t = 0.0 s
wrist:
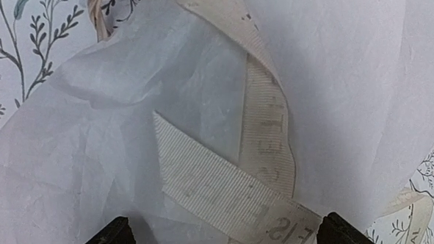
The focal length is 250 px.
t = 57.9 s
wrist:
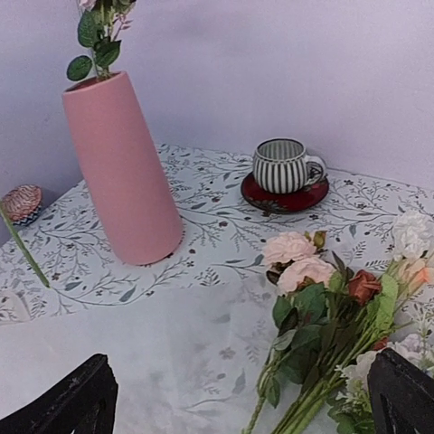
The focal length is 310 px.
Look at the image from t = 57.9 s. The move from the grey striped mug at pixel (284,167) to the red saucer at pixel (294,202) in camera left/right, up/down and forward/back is 1 in right, 2 in down and 1 in forward.
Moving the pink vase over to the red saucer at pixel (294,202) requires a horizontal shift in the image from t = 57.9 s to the right.
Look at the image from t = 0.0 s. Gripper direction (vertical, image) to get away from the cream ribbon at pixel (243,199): down.
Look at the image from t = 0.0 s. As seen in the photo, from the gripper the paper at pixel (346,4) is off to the right.
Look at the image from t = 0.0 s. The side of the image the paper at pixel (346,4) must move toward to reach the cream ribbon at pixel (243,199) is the left.
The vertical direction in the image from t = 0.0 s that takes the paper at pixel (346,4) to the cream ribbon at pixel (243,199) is down.
